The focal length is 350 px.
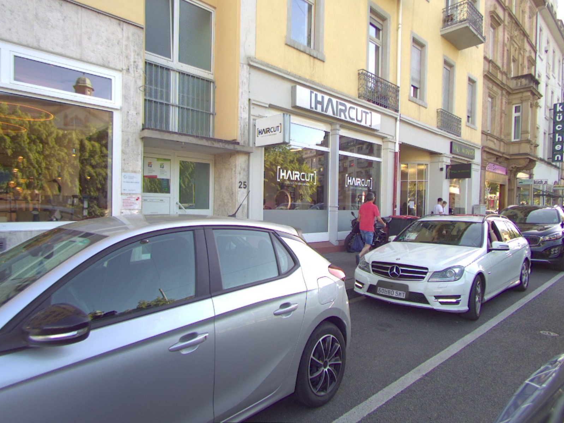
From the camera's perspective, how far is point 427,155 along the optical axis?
15.9 m

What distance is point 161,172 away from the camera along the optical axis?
23.9ft

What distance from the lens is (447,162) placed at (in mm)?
15899

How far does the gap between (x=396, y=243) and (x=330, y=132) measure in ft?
16.4

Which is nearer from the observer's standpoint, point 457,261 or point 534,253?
point 457,261

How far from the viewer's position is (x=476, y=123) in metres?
18.1

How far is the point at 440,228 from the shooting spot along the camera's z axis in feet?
22.8

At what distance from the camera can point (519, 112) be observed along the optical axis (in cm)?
2221

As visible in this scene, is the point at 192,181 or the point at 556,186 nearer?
the point at 192,181

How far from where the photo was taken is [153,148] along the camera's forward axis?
7138 millimetres

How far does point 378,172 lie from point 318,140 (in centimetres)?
361

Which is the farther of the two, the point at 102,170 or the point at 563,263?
the point at 563,263

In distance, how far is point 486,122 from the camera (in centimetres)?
1923

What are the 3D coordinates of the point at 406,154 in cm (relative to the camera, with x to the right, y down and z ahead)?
(547, -241, 1592)

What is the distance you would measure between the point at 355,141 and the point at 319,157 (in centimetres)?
357

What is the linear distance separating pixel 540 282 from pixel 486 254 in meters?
3.27

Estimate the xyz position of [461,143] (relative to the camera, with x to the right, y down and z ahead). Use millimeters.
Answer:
(8150, -3009, 16696)

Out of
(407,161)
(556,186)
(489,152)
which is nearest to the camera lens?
(407,161)

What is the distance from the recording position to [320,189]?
1070 cm

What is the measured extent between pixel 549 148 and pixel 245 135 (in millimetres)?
32698

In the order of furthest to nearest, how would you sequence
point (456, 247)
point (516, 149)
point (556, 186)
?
point (556, 186)
point (516, 149)
point (456, 247)

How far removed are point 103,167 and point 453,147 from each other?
48.4ft

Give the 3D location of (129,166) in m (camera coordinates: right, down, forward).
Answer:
(-2.68, -0.76, 5.96)
